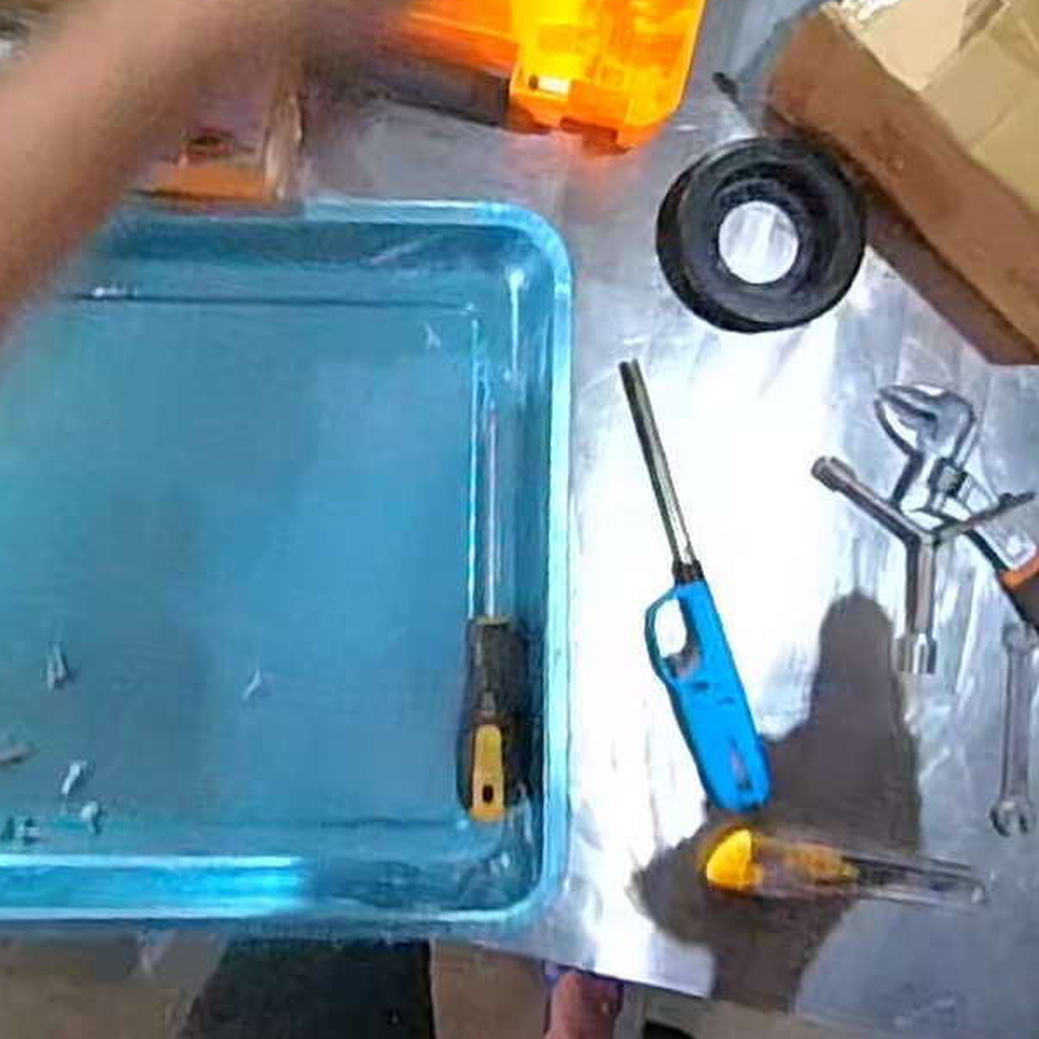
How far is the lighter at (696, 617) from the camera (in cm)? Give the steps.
Edge pixels: (619, 367), (763, 812)
True size parallel to the image plane ~ 26.7 cm
Apparent size = sqrt((763 - 619)**2 + (812 - 367)**2) = 468 px
Focal length ~ 1180 px
Distance from the camera = focal length * true size / apparent size = 1180 * 26.7 / 468 = 67.3 cm
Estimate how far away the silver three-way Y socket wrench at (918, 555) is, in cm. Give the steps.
Edge pixels: (831, 493), (1031, 495)
True size parallel to the image plane ~ 11.6 cm
Apparent size = sqrt((1031 - 831)**2 + (495 - 493)**2) = 200 px
Distance from the camera = focal length * true size / apparent size = 1180 * 11.6 / 200 = 68.4 cm
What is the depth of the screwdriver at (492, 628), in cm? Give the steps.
Edge pixels: (489, 434), (486, 824)
True size parallel to the image plane ~ 21.9 cm
Apparent size = sqrt((489 - 486)**2 + (824 - 434)**2) = 390 px
Distance from the camera = focal length * true size / apparent size = 1180 * 21.9 / 390 = 66.3 cm
